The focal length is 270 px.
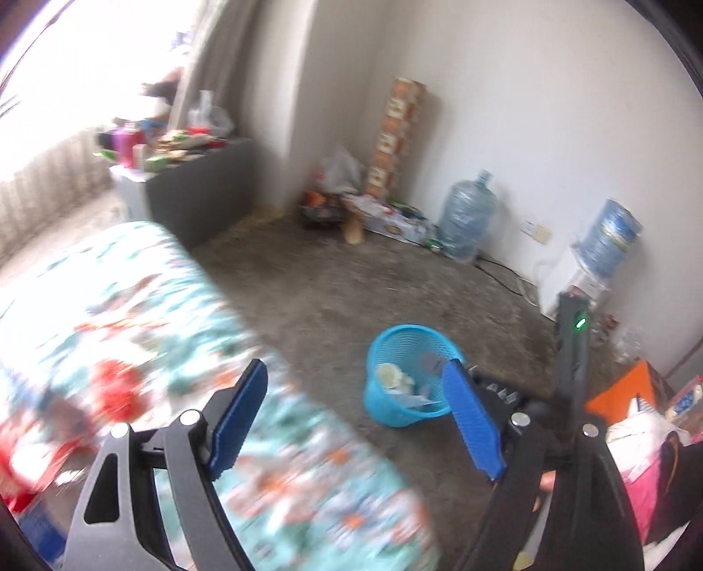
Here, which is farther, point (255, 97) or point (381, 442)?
point (255, 97)

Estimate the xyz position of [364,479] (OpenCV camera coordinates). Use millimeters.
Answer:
(11, 156, 193)

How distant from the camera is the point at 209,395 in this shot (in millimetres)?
199

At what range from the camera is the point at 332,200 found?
1267mm

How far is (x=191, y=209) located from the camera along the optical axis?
0.907m

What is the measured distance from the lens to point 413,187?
1486mm

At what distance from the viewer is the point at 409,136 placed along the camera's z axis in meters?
1.212

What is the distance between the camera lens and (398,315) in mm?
1017

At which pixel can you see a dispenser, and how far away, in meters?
(571,280), 1.049 meters

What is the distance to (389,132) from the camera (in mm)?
1171

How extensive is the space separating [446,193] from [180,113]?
1455 millimetres

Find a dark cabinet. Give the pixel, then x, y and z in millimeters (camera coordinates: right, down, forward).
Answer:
(197, 188), at (-606, -423, 880)

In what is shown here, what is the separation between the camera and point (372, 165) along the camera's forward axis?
4.405ft

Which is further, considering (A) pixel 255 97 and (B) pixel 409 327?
(A) pixel 255 97

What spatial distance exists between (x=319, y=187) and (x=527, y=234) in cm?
119.7

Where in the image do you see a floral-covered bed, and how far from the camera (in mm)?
[144,307], 230 mm

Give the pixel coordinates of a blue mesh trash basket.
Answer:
(406, 352)

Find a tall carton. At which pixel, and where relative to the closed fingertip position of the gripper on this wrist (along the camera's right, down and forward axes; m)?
(396,136), offset (0.220, -0.825, 1.034)

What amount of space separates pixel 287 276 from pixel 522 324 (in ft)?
3.648

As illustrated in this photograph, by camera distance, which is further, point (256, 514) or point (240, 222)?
point (240, 222)

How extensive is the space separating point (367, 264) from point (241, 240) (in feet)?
1.908

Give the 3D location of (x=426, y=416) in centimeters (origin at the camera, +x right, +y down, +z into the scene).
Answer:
(16.4, 26.4, 53.9)
